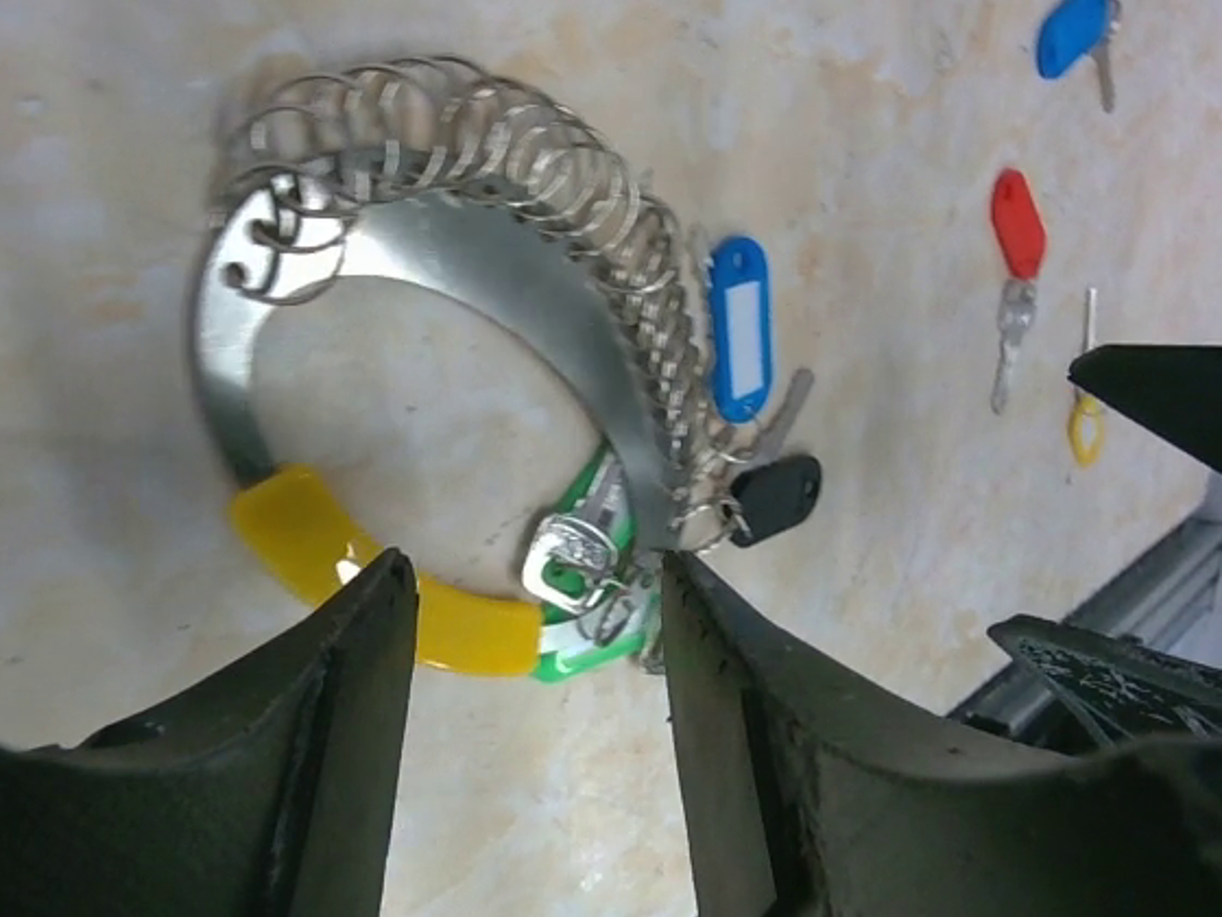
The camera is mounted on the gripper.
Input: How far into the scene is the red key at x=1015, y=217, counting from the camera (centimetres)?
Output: 31.1 centimetres
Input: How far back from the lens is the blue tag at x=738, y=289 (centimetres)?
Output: 21.7 centimetres
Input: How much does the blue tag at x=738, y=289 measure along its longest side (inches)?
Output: 1.9 inches
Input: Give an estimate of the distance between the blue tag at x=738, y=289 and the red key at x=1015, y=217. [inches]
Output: 6.4 inches
